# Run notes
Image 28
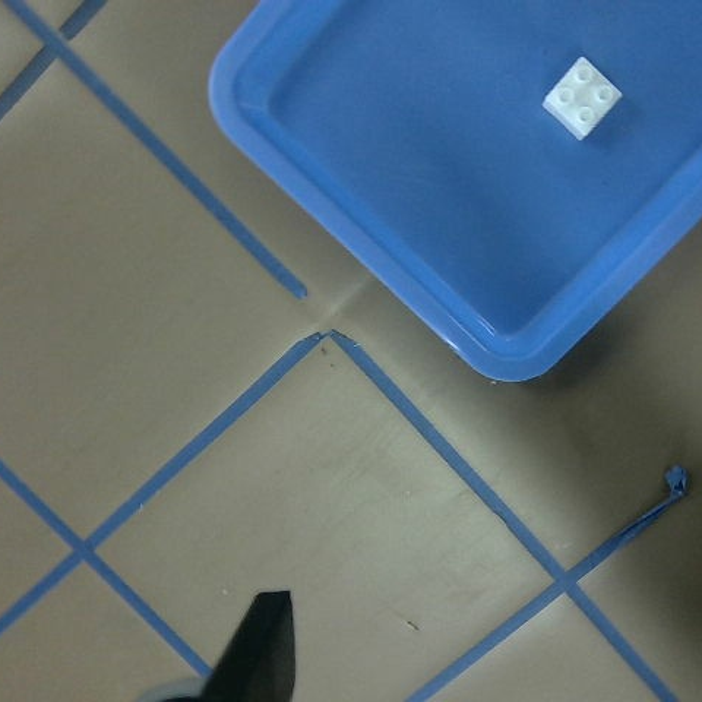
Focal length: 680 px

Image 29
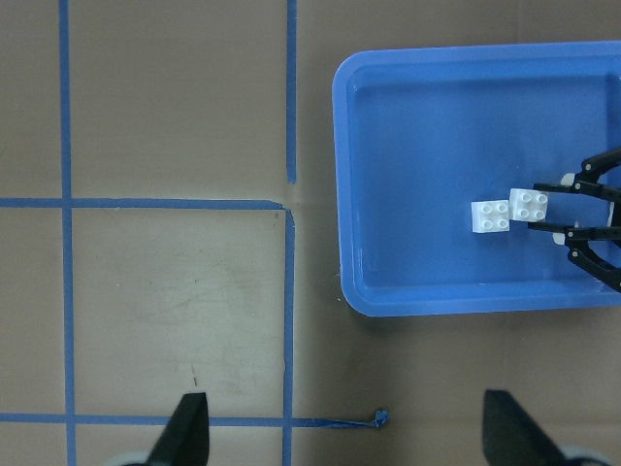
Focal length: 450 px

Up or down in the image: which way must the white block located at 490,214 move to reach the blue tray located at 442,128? Up
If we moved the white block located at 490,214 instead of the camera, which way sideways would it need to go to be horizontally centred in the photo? Left
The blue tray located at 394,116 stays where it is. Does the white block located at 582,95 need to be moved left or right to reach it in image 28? Left
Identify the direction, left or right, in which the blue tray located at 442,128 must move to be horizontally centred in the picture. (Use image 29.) Left
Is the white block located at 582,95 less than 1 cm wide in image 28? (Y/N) N
